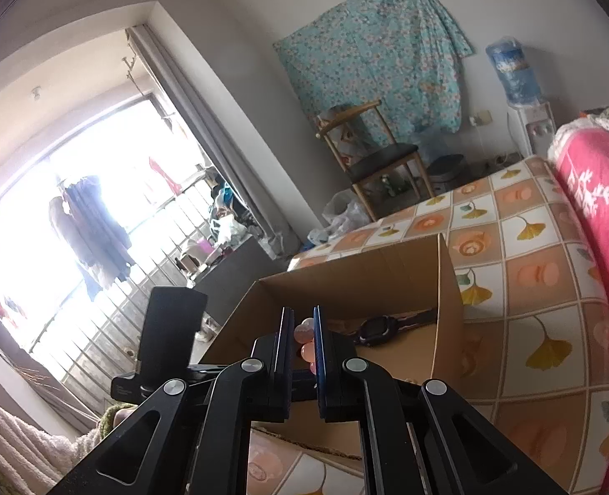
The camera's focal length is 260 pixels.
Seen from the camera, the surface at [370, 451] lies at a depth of 0.049 m.
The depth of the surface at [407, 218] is 0.527 m.
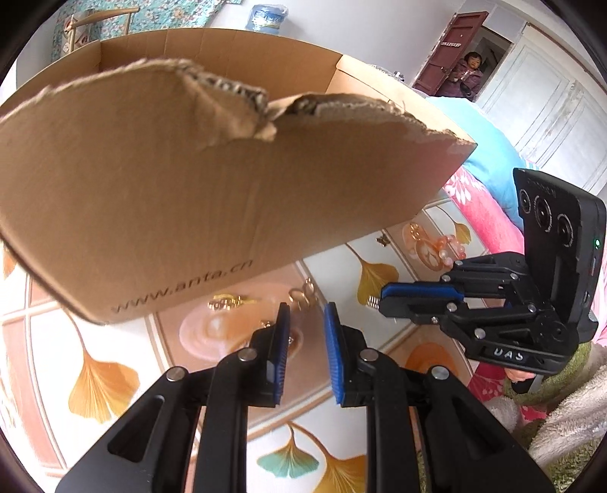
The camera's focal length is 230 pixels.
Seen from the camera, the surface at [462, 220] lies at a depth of 0.294 m.
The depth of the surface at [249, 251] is 0.109 m.
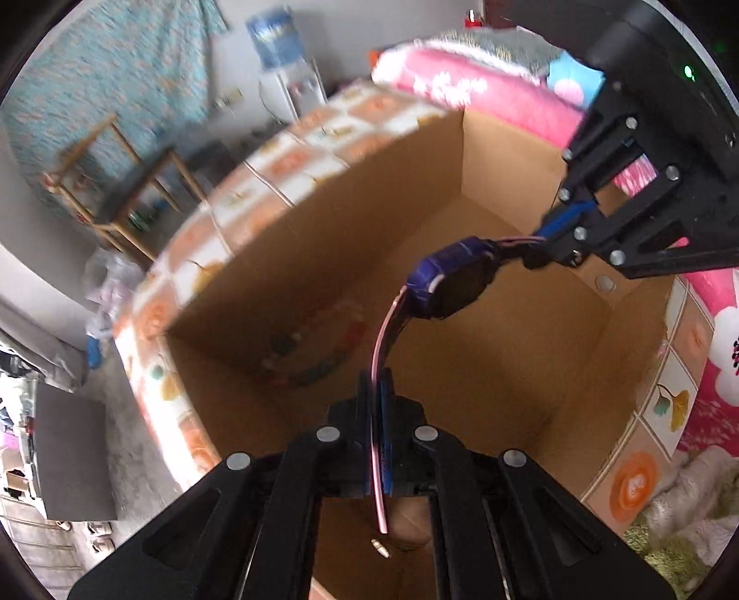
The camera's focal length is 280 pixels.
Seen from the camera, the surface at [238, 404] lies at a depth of 0.175 m.
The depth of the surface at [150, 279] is 0.345 m.
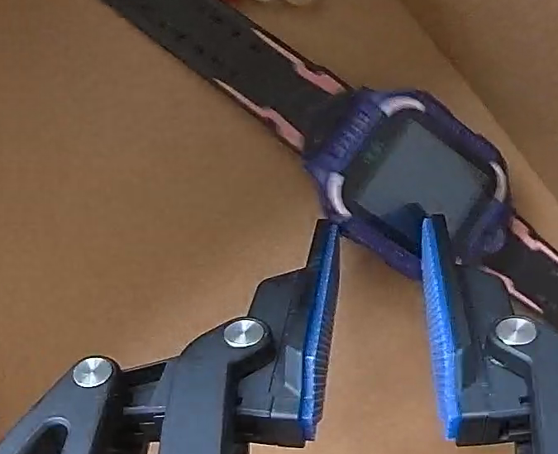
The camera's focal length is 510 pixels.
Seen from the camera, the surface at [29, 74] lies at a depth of 0.150 m.
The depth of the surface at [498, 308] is 0.086 m.
